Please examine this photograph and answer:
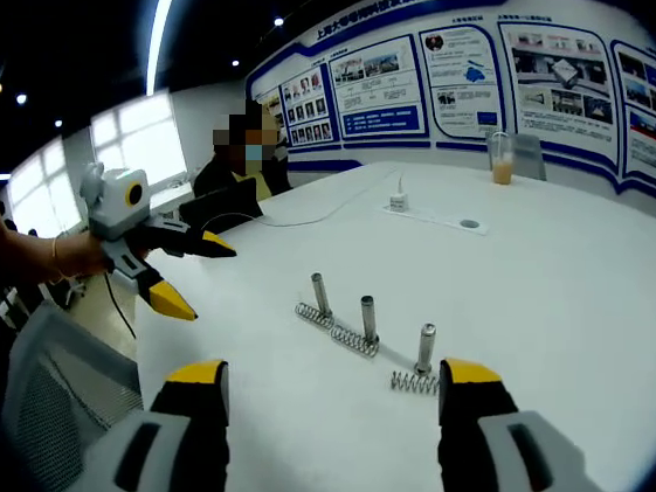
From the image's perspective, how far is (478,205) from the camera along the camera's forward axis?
1.694 feet

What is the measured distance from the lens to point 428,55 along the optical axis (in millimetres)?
1571

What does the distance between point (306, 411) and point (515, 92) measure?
7.316 ft

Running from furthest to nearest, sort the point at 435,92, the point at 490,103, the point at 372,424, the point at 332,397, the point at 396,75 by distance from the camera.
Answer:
the point at 396,75 > the point at 435,92 > the point at 490,103 > the point at 332,397 > the point at 372,424

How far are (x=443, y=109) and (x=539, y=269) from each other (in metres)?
2.090

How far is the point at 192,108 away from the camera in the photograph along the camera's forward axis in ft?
12.006

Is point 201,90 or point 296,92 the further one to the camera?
point 201,90

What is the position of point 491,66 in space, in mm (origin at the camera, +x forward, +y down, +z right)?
(1220, -1442, 1283)

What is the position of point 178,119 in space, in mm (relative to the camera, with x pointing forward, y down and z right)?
(3574, -2389, -2849)

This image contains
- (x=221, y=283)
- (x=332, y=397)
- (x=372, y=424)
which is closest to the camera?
(x=372, y=424)

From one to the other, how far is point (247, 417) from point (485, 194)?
2.367ft

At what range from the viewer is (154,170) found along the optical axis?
359.1 centimetres

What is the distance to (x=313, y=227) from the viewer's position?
0.550 metres

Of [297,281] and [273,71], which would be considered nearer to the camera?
[297,281]

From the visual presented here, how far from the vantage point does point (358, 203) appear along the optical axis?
2.116ft

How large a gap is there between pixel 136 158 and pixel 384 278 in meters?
4.952

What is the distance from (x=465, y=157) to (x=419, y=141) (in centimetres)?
50.7

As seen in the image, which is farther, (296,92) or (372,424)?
(296,92)

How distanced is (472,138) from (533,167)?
728 mm

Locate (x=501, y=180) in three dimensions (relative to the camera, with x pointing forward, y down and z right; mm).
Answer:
(634, -215, 559)

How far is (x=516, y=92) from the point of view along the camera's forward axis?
1.194m

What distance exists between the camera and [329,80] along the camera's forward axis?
8.351 feet

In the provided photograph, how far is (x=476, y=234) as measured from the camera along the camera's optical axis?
394 millimetres
